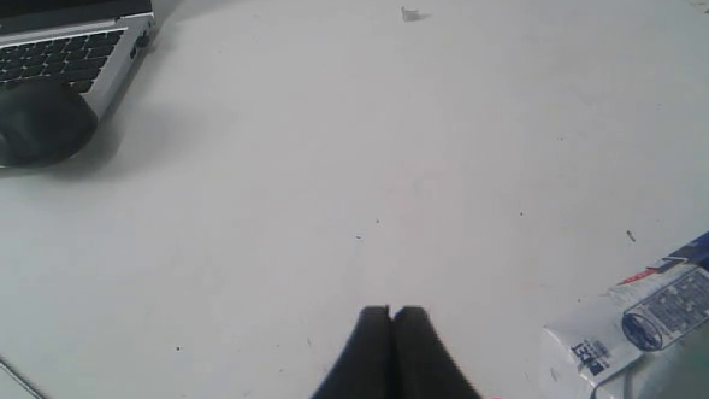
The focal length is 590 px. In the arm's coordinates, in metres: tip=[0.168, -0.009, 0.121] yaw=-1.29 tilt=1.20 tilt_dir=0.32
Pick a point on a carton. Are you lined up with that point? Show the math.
Carton: pixel (675, 346)
Where the gripper would land, going straight down: below the image
Error right in the image ~ 0.086 m
Error up in the image ~ 0.042 m
Image right, in the arm's axes = (cos(yaw), sin(yaw)) = (cos(-1.29), sin(-1.29)) = (0.277, -0.961)
Image up, in the arm's axes = (-sin(yaw), cos(yaw)) = (0.961, 0.277)
Move = error right * image right + error up * image up = 0.086 * (0.277, -0.961) + 0.042 * (0.961, 0.277) = (0.064, -0.071) m
Goal = tip + move = (0.168, -0.009) + (0.064, -0.071) = (0.232, -0.080) m
Length of the move = sqrt(0.064**2 + (-0.071)**2) = 0.096 m
Lined up (within 0.02 m)? 0.096 >= 0.02, so no
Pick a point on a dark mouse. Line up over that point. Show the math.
Dark mouse: pixel (41, 123)
Where the gripper would land, going straight down: below the image
Error right in the image ~ -0.236 m
Error up in the image ~ 0.256 m
Image right, in the arm's axes = (cos(yaw), sin(yaw)) = (cos(-1.29), sin(-1.29)) = (0.277, -0.961)
Image up, in the arm's axes = (-sin(yaw), cos(yaw)) = (0.961, 0.277)
Move = error right * image right + error up * image up = -0.236 * (0.277, -0.961) + 0.256 * (0.961, 0.277) = (0.181, 0.298) m
Goal = tip + move = (0.168, -0.009) + (0.181, 0.298) = (0.349, 0.289) m
Length of the move = sqrt(0.181**2 + 0.298**2) = 0.349 m
Lined up to begin with (within 0.02 m)? 0.349 >= 0.02, so no
